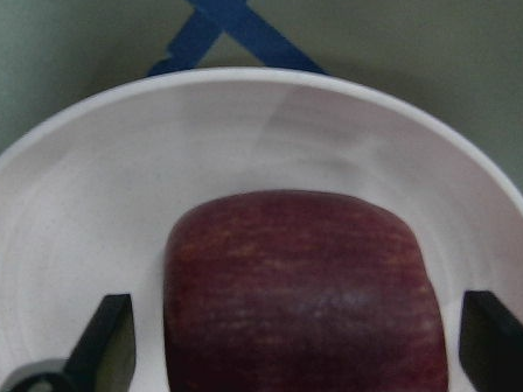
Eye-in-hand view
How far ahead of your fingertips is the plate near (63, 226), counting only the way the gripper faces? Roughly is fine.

Approx. 2 cm

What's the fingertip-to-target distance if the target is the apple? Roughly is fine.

Approx. 4 cm

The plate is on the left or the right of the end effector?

Left

